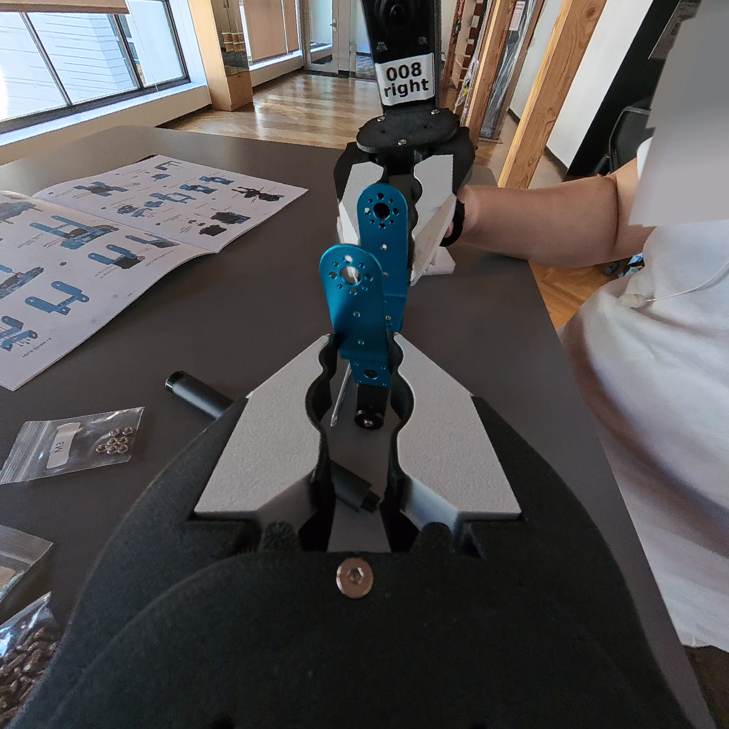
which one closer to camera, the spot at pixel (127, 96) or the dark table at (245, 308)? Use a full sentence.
Looking at the spot at pixel (127, 96) and the dark table at (245, 308), what sits nearer the lens is the dark table at (245, 308).

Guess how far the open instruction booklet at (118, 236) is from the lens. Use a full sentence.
The open instruction booklet at (118, 236) lies at roughly 32 cm from the camera.

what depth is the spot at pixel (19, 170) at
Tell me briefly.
The depth of the spot at pixel (19, 170) is 45 cm.

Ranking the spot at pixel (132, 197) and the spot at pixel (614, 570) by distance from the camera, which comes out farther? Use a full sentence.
Depth comparison of the spot at pixel (132, 197) and the spot at pixel (614, 570): the farther is the spot at pixel (132, 197).

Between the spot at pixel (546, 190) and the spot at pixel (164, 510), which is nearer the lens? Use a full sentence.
In the depth comparison of the spot at pixel (164, 510) and the spot at pixel (546, 190), the closer one is the spot at pixel (164, 510).

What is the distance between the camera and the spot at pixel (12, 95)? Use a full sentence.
The spot at pixel (12, 95) is at a depth of 278 cm.

